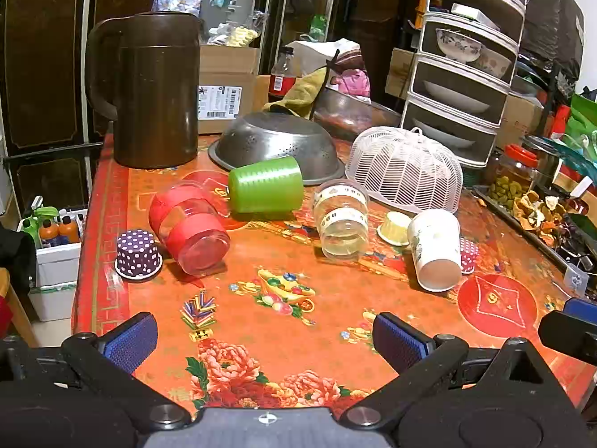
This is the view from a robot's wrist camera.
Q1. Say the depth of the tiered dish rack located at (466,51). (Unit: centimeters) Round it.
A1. Maybe 49cm.

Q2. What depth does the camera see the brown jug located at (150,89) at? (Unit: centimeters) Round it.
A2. Roughly 46cm from the viewpoint.

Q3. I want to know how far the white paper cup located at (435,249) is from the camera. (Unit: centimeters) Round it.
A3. 33cm.

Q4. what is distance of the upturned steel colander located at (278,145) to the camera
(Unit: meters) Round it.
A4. Its depth is about 0.53m.

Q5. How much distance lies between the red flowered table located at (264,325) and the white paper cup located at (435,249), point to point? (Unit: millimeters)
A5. 198mm

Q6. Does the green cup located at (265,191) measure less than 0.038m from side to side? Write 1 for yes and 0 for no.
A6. 0

